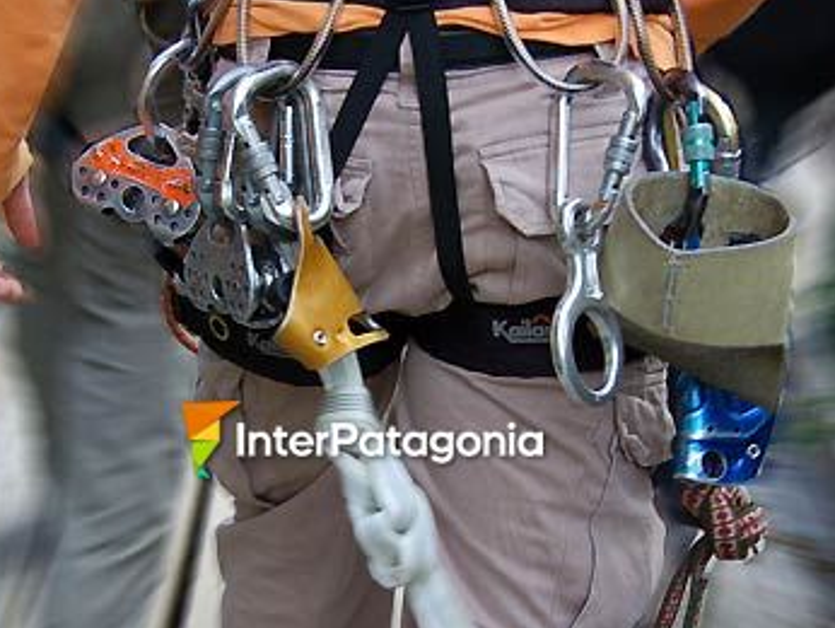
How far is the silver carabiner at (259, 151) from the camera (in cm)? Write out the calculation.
Opposite edges: (267, 63), (265, 230)
True size ≈ 12.8 cm
Size in the image = √((267 - 265)² + (230 - 63)²) = 167 px
Focal length ≈ 1190 px
Depth = focal length × true size / size in the image = 1190 × 12.8 / 167 = 91.2 cm
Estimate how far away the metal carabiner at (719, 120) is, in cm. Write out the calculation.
Opposite edges: (685, 75), (684, 168)
True size ≈ 7.2 cm
Size in the image = √((685 - 684)² + (168 - 75)²) = 93 px
Depth = focal length × true size / size in the image = 1190 × 7.2 / 93 = 92.1 cm
